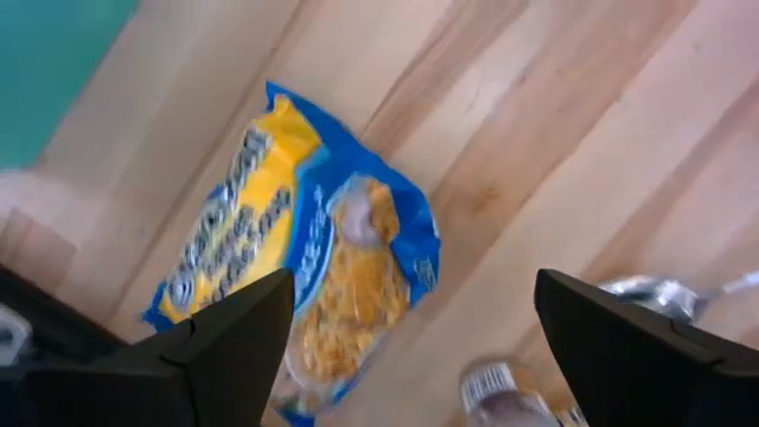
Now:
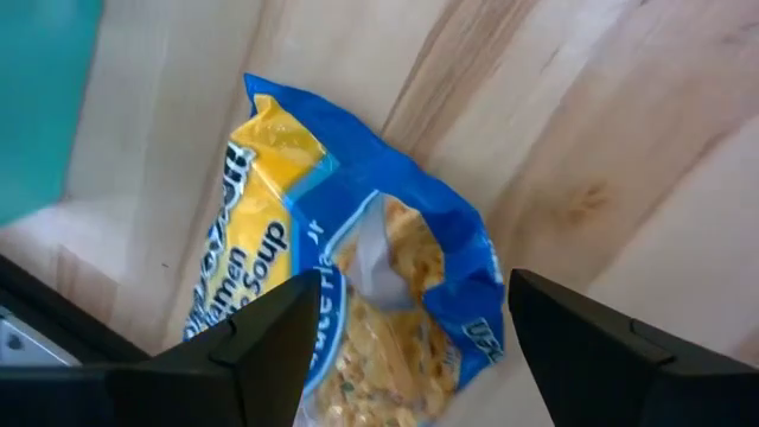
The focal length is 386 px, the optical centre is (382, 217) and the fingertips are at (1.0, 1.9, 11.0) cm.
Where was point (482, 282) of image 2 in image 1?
[427, 235]
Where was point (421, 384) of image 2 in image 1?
[384, 304]
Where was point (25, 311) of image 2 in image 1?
out of view
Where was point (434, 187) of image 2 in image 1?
[395, 176]
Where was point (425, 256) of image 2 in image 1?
[387, 222]
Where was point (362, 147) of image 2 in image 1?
[347, 144]
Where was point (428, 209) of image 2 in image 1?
[394, 187]
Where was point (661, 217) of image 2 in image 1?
[529, 207]
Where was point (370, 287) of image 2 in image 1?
[357, 232]
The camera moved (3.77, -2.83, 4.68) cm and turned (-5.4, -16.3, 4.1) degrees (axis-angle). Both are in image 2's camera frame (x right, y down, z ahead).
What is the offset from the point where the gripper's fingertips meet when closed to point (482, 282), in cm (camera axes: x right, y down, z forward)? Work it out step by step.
Match in image 1: (427, 235)
Lens distortion: small
With the camera's turn undone = (427, 235) rotated by (5.4, 16.3, -4.1) degrees = (545, 191)
Shift in y = 191 - 282 = -91 px
Pixels from centre = 191 - 217 = -26 px
Depth = (focal length * move down - pixels from centre * move ahead) / shift = (386 * (-2.83) - (-26) * 4.68) / (-91) = (-1092.38 - (-121.68)) / (-91) = -970.7 / (-91) = 10.7 cm
Right of the camera = (x - centre x) * depth / focal length = (482 - 382) * 10.7 / 386 = 2.8 cm
Down from the camera = (y - centre y) * depth / focal length = (282 - 217) * 10.7 / 386 = 1.8 cm
From the fingertips = (right, down, depth) - fingertips = (2.8, 1.8, 10.7) - (1.0, 1.9, 11.0) = (1.8, -0.1, -0.3) cm
Would closing now pinch that exact spot? yes
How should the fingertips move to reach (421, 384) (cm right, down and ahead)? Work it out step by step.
Match in image 1: (384, 304)
Lens distortion: small
With the camera's turn undone = (384, 304) rotated by (5.4, 16.3, -4.1) degrees = (501, 265)
Shift in y = 265 - 384 = -119 px
Pixels from centre = 265 - 217 = 48 px
Depth = (focal length * move down - pixels from centre * move ahead) / shift = (386 * (-2.83) - 48 * 4.68) / (-119) = (-1092.38 - 224.64) / (-119) = -1317.02 / (-119) = 11.1 cm
Right of the camera = (x - centre x) * depth / focal length = (421 - 382) * 11.1 / 386 = 1.1 cm
Down from the camera = (y - centre y) * depth / focal length = (384 - 217) * 11.1 / 386 = 4.8 cm
From the fingertips = (right, down, depth) - fingertips = (1.1, 4.8, 11.1) - (1.0, 1.9, 11.0) = (0.1, 2.9, 0.1) cm
Would closing now pinch that exact spot? no
